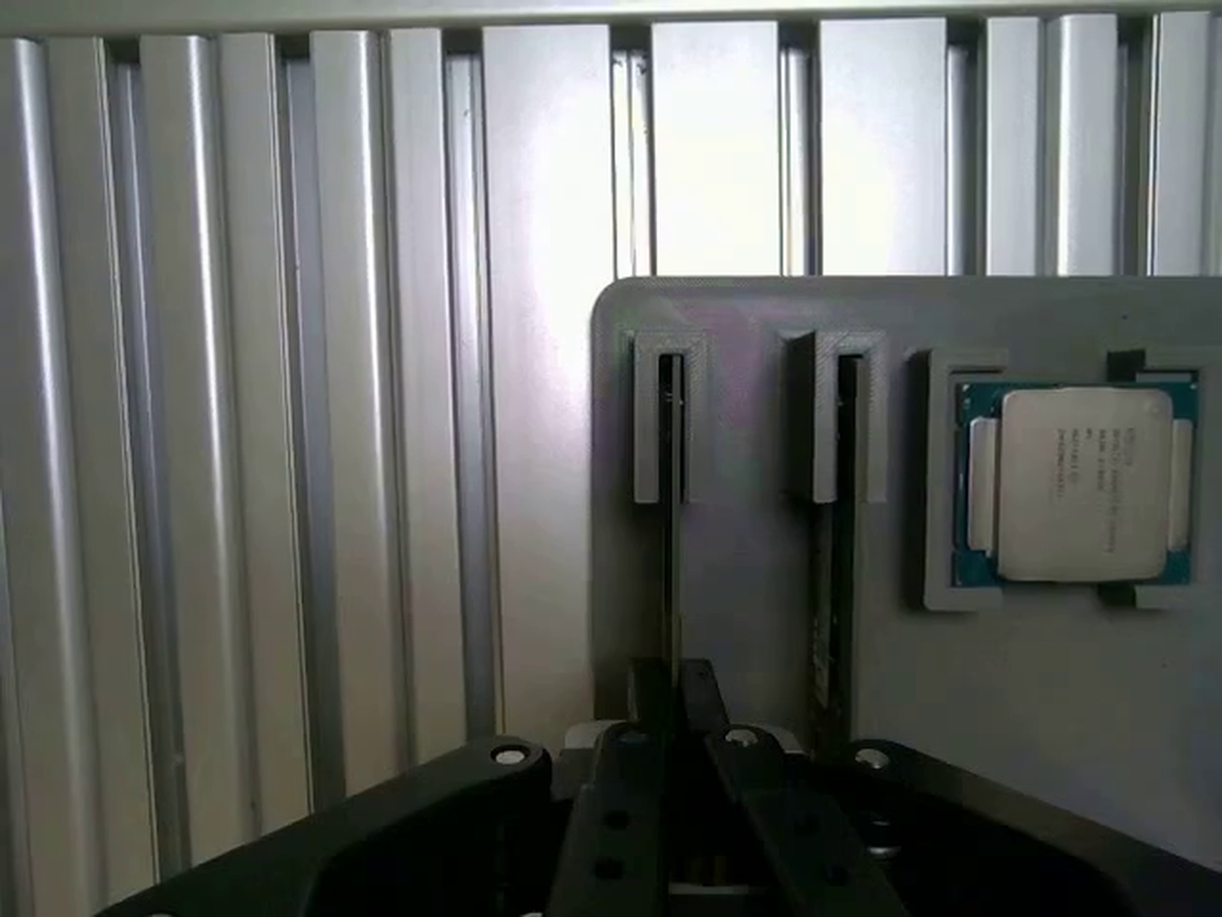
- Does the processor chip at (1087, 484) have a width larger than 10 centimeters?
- no
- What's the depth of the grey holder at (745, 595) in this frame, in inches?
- 6.9 inches
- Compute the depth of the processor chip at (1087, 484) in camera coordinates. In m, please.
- 0.160 meters
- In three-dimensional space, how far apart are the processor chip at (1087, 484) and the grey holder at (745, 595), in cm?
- 7.7 centimeters
